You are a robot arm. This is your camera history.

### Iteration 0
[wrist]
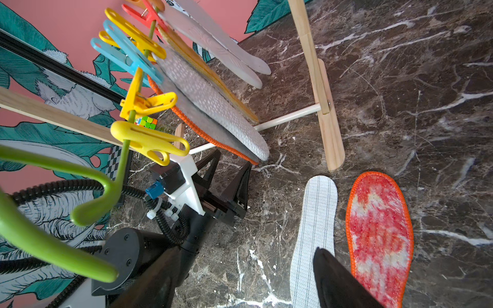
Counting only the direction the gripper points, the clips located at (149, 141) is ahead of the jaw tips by 8cm.

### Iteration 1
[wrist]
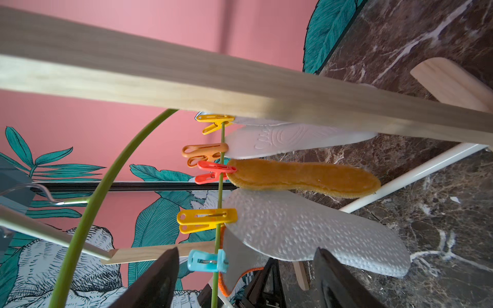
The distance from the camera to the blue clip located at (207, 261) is 16cm.
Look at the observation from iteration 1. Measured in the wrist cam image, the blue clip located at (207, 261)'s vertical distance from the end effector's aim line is 6cm down.
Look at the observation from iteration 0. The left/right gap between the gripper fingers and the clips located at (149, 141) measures 8cm to the left.
